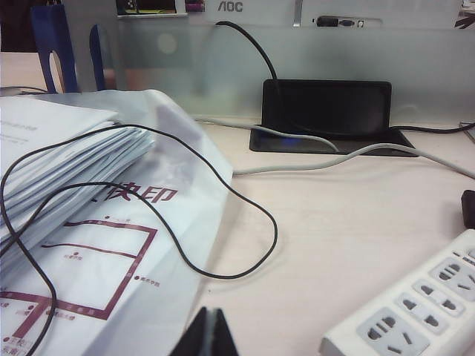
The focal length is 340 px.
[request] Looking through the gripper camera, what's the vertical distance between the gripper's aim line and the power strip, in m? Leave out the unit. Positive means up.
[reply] -0.116
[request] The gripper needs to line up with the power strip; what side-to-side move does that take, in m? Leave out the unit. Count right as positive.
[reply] 0.131
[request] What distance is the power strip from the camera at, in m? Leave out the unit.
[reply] 0.232
